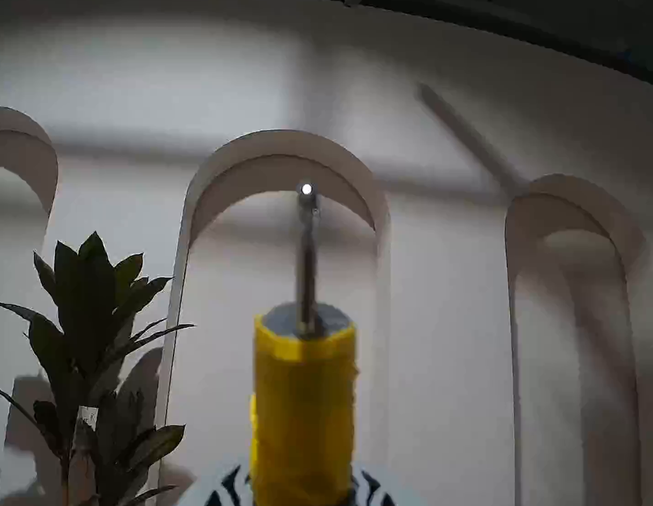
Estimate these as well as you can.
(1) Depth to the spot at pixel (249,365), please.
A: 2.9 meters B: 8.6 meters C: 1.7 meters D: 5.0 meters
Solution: C
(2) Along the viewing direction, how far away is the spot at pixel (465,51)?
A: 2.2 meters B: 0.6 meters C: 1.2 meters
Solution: A
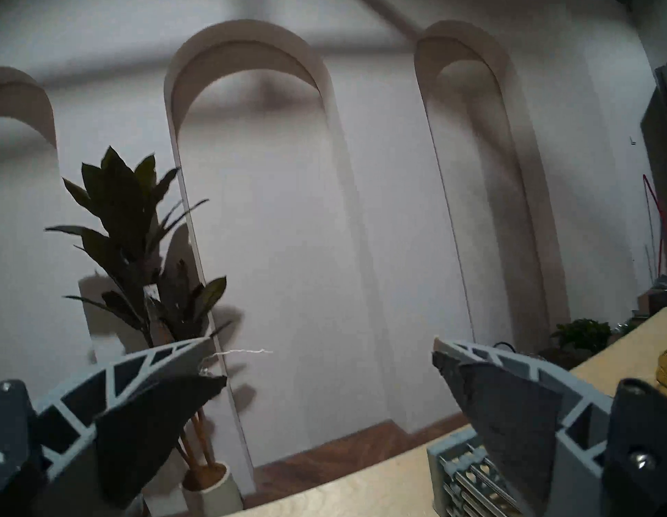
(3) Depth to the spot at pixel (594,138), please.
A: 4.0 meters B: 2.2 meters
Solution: B
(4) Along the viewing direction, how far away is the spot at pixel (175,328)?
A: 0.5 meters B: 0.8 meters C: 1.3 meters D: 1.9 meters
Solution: C
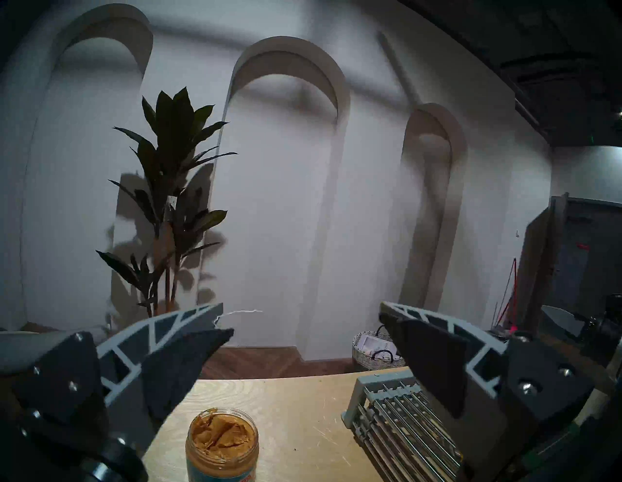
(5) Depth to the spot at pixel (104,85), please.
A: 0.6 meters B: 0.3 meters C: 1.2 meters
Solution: C
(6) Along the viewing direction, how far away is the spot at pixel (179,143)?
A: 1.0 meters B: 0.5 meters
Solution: A
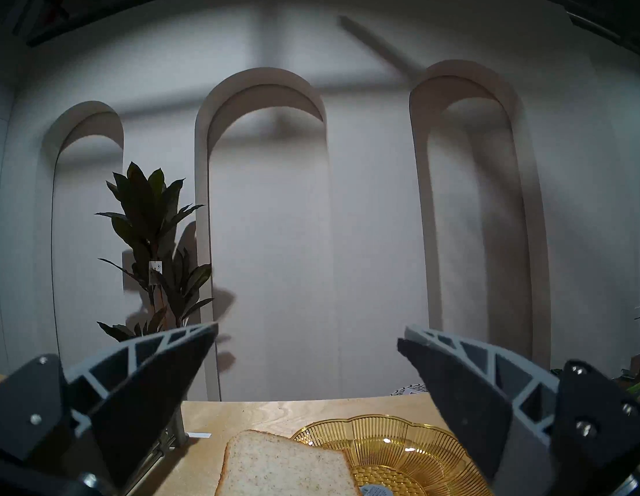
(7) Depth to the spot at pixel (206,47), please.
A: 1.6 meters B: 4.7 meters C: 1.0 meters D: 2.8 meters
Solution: A
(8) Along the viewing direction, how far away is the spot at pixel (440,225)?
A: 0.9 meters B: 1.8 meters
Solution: B
